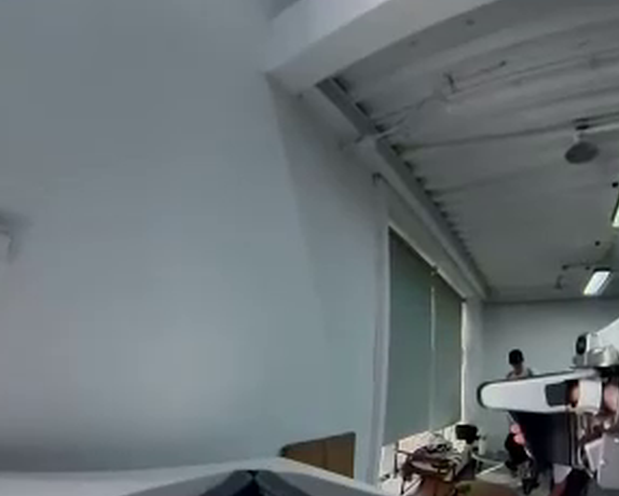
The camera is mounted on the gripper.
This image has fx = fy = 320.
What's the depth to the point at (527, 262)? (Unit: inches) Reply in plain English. The point at (527, 262) sits 165.8 inches from the camera.
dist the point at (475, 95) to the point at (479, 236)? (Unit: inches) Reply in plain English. Going straight from the point at (475, 95) to the point at (479, 236) covers 84.4 inches.
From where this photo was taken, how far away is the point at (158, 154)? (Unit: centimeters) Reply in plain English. The point at (158, 154) has a depth from the camera of 98.6 centimeters.
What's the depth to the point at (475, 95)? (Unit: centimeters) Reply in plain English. The point at (475, 95) appears at a camera distance of 195.6 centimeters.
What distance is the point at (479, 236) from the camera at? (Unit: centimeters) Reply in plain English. The point at (479, 236) has a depth from the camera of 371.6 centimeters.
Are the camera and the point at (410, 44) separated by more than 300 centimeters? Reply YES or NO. NO.
